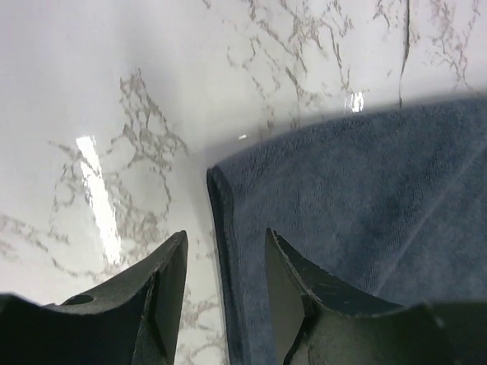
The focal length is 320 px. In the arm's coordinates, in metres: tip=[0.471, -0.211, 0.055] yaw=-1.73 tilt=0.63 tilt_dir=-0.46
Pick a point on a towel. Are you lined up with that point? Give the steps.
Towel: pixel (376, 195)
Where the gripper would land if lowered straight down: (210, 212)
Gap right in the picture ≈ 0.102 m
Gap up in the picture ≈ 0.005 m
Picture right, in the arm's axes = (cos(yaw), sin(yaw)) = (cos(-1.73), sin(-1.73)) = (-0.159, -0.987)
Picture up, in the arm's axes = (-sin(yaw), cos(yaw)) = (0.987, -0.159)
Move = gap right × picture right + gap up × picture up = 0.102 × (-0.159, -0.987) + 0.005 × (0.987, -0.159) = (-0.011, -0.101) m
Goal = tip + move = (0.471, -0.211) + (-0.011, -0.101) = (0.460, -0.312) m
Distance to move = √((-0.011)² + (-0.101)²) = 0.102 m
Lined up (within 0.02 m)? 0.102 ≥ 0.02, so no
